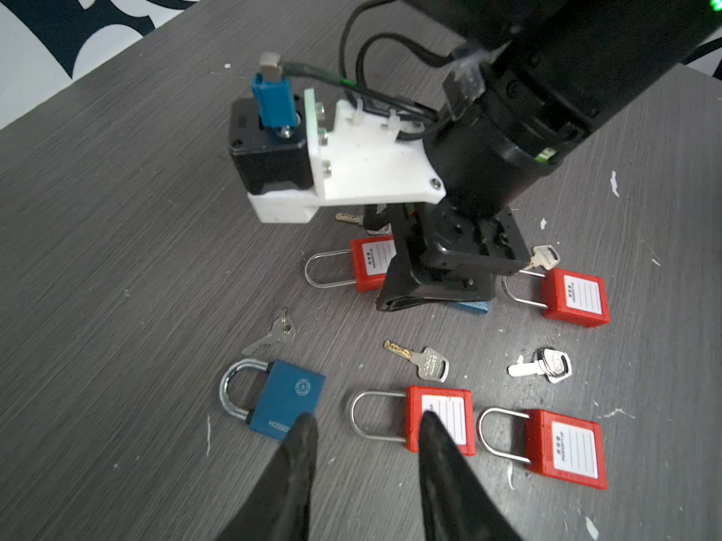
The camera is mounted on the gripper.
Prompt: Tell me the distance from the viewpoint to the spot at pixel column 354, row 473. [inches] Tell me briefly.
Response: Close to 8.4 inches.

Prompt: camera to the spot at pixel column 247, row 110 distance pls
[inches] Tell me briefly.
Response: Around 5.3 inches.

Prompt: From the spot at pixel column 74, row 158, how far is the spot at pixel column 490, row 118? [inches] Answer in a sentence.
Response: I'd say 14.5 inches.

Prompt: Which of these is closer to the viewer: the spot at pixel column 74, row 158 or the spot at pixel column 490, row 118? Tell me briefly.
Response: The spot at pixel column 490, row 118, it seems.

Prompt: Estimate how far from the lens the spot at pixel column 702, row 117 is. [inches] Answer in a sentence.
Response: The depth is 15.3 inches.

